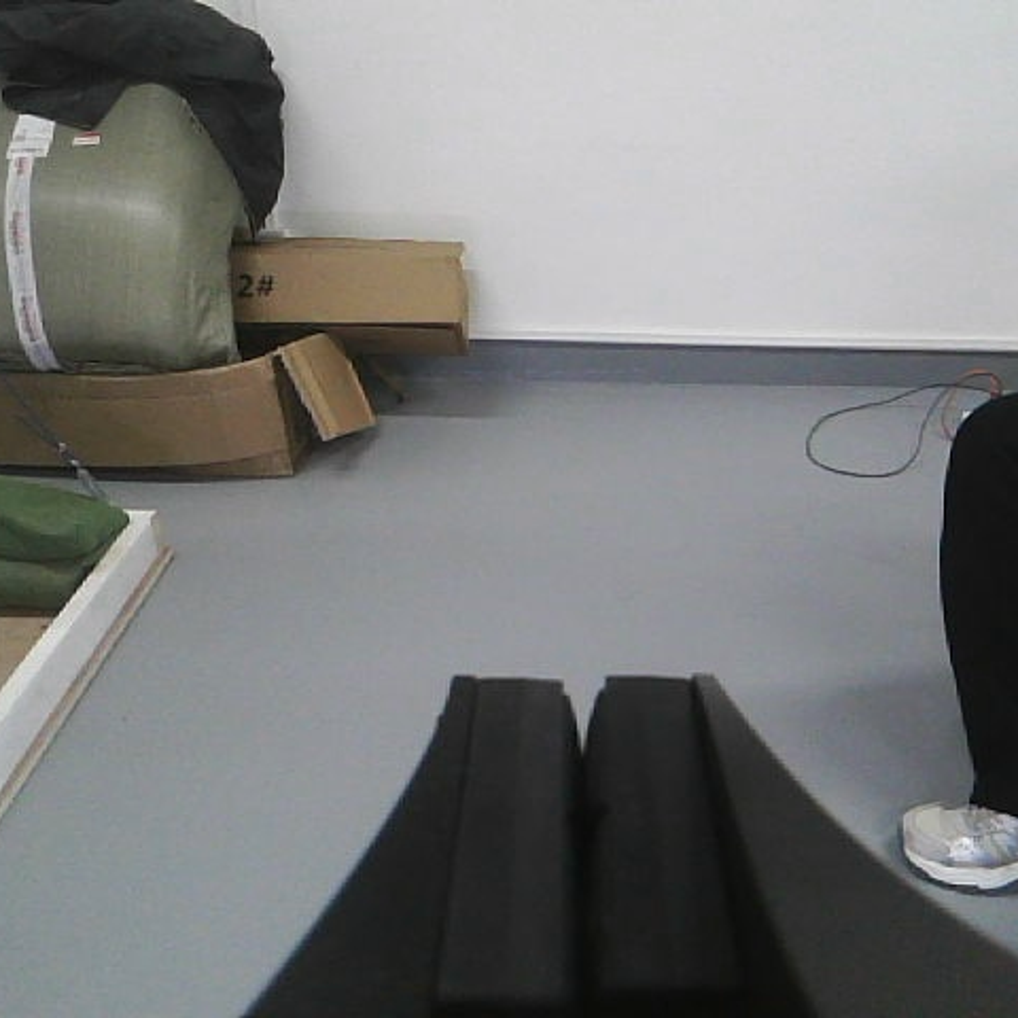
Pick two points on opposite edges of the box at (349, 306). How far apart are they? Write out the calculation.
Real size ≈ 24.5 cm
Opposite edges: (349, 240), (349, 350)
Size in pixels = 350 - 240 = 110 px
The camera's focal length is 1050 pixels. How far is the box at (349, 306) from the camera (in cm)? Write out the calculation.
Distance from the camera = focal length × real size / size in pixels = 1050 × 24.5 / 110 = 233.9 cm
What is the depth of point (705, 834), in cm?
9.7
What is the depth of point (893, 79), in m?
2.250
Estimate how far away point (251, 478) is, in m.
2.115
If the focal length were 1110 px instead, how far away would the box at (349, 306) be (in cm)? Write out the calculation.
Distance from the camera = focal length × real size / size in pixels = 1110 × 24.5 / 110 = 247.2 cm
